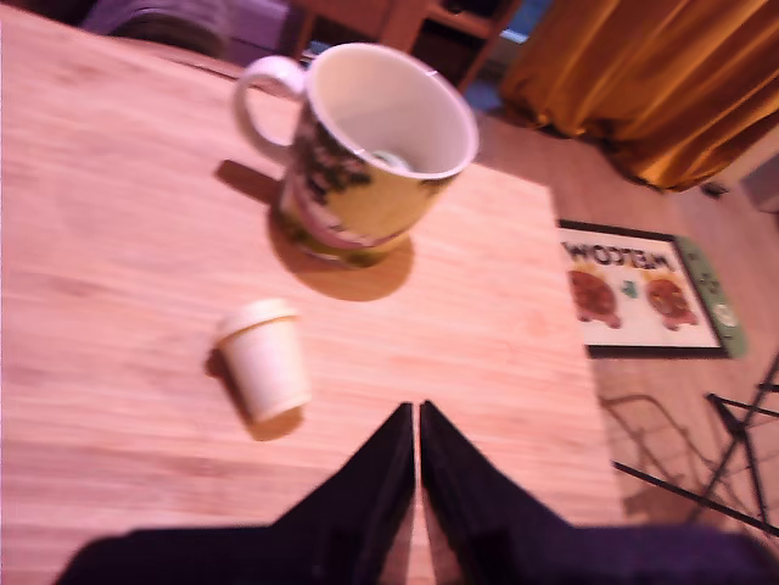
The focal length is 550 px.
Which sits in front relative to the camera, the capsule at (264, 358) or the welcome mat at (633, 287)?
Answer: the capsule
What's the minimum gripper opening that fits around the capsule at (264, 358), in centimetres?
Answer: 3 cm
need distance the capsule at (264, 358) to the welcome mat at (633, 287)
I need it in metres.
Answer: 1.61 m
